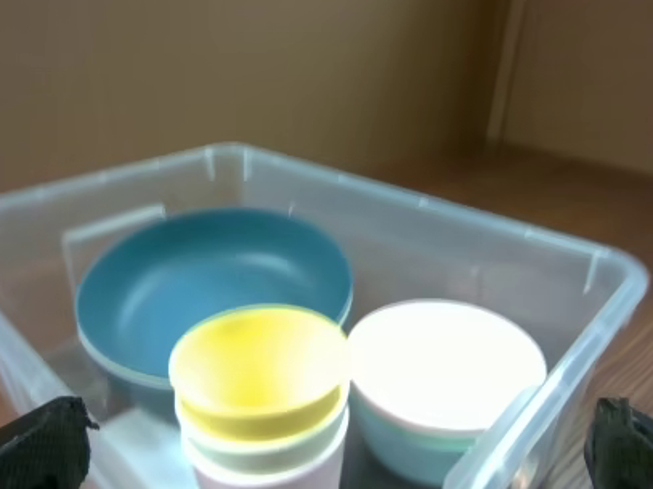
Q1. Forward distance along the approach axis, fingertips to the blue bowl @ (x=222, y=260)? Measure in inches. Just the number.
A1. 12.8

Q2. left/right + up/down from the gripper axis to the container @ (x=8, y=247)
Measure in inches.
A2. left 9.7, then down 4.0

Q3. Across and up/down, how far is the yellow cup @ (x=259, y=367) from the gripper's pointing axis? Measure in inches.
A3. left 1.5, then down 3.6

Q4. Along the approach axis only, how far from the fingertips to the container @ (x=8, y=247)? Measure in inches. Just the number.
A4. 10.6

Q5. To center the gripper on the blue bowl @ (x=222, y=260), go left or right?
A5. left

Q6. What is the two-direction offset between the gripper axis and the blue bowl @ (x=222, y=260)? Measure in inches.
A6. left 4.0, then down 5.6

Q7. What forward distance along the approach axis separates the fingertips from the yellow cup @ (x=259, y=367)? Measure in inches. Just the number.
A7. 4.9

